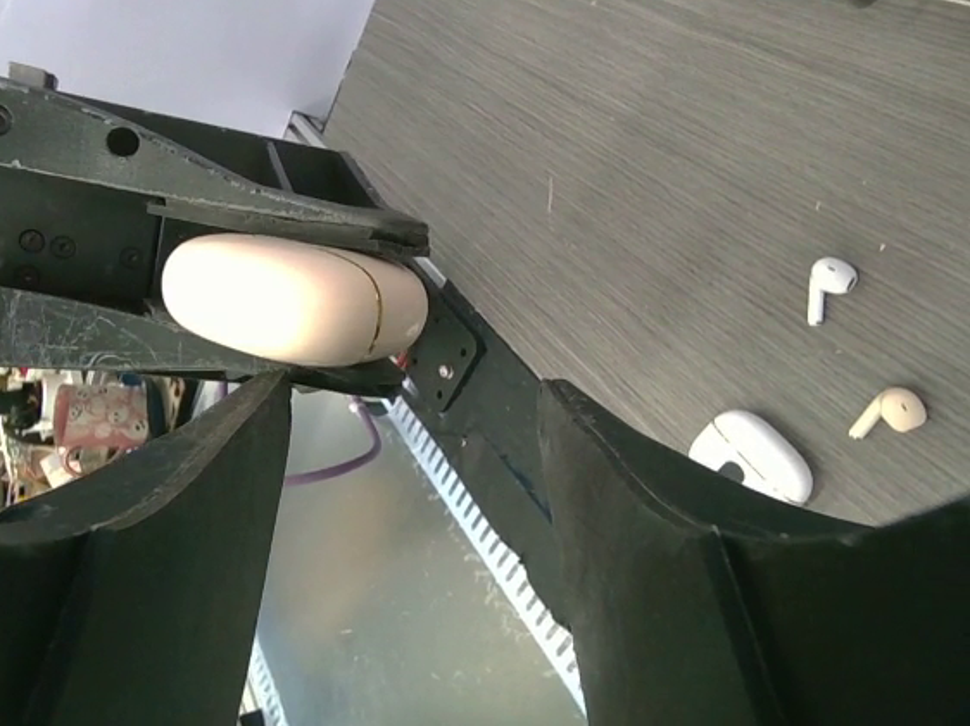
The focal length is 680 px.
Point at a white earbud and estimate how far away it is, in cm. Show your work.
Location: (832, 276)
Opposite edges: (807, 304), (846, 262)
Size in pixels = √((846 - 807)² + (304 - 262)²) = 57 px
True size ≈ 2.4 cm
Distance from the camera = focal length · true size / size in pixels = 680 · 2.4 / 57 = 28.6 cm
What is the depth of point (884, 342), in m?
0.29
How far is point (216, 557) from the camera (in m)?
0.10
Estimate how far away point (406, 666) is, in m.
0.52
